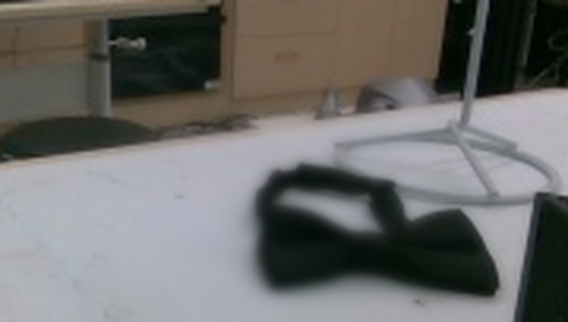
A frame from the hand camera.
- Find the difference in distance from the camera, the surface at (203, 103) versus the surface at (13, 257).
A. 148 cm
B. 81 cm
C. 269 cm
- C
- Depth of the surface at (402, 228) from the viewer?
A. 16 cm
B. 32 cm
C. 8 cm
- B
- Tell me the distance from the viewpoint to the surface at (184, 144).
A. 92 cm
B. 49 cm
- B
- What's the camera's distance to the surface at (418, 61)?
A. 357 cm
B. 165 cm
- A
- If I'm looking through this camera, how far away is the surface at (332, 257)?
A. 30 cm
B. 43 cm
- A
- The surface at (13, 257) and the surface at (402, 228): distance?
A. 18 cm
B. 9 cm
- A
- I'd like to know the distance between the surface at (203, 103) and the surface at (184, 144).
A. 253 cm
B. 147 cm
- A
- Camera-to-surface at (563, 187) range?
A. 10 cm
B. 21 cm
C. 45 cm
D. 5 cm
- C
